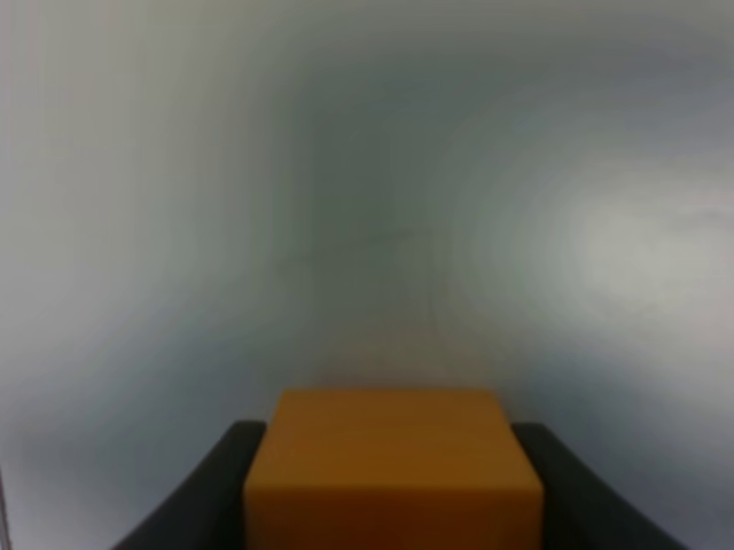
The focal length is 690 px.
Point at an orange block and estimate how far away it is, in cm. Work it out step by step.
Location: (358, 469)
Endpoints: (250, 469), (532, 469)
Span in the image = 532 - 250 = 282 px
True span ≈ 4.0 cm
Depth = focal length × true span / span in the image = 690 × 4.0 / 282 = 9.8 cm
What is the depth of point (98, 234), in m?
0.140
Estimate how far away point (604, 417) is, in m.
0.134
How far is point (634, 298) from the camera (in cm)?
12.9
